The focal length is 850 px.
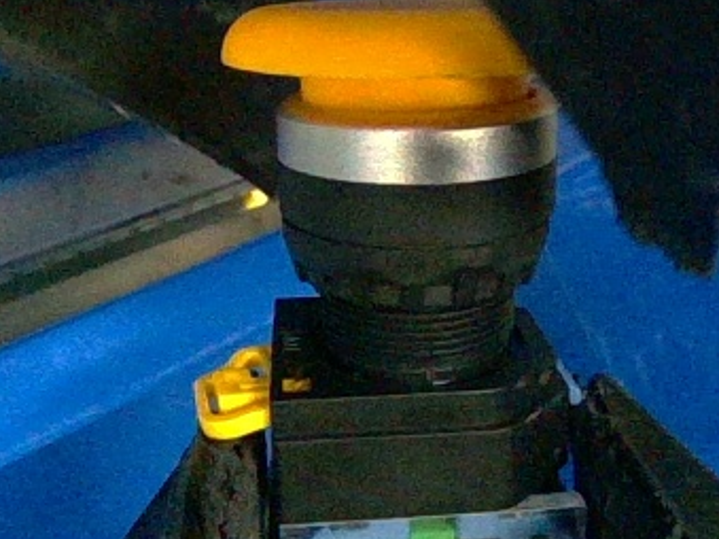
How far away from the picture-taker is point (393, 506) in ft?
0.28

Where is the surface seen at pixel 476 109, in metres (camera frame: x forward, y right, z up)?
(0.078, 0.011, 0.015)

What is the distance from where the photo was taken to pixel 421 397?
0.08 m

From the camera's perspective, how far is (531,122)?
7.7 cm

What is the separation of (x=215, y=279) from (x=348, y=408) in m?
0.10

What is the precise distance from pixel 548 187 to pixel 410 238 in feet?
0.05

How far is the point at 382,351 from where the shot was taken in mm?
85

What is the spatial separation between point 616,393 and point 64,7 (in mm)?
77

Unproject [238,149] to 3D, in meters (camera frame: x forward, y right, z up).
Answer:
(0.121, -0.017, 0.017)

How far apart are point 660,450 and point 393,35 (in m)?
0.05

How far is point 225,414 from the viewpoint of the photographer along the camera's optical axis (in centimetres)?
8.5

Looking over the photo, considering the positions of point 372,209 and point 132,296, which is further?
point 132,296

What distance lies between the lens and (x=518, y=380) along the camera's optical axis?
0.09 meters

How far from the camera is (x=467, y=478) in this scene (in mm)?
86

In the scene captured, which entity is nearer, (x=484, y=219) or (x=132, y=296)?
(x=484, y=219)

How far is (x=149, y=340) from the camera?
0.17 metres

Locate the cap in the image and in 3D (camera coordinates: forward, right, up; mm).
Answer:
(380,51), at (71, 2, 19)

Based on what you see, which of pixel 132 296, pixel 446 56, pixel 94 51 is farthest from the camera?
pixel 132 296
